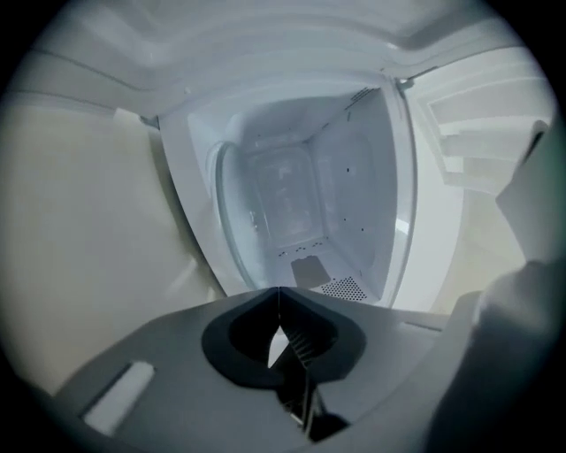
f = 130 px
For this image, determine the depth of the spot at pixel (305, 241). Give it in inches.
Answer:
16.0 inches
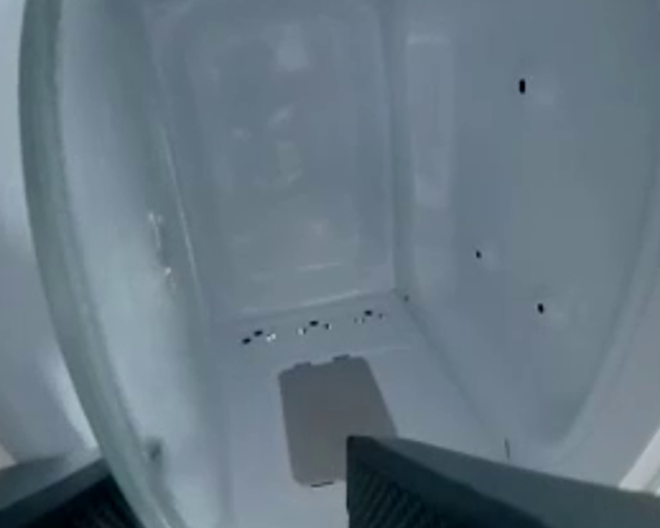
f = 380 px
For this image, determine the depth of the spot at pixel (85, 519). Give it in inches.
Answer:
2.2 inches
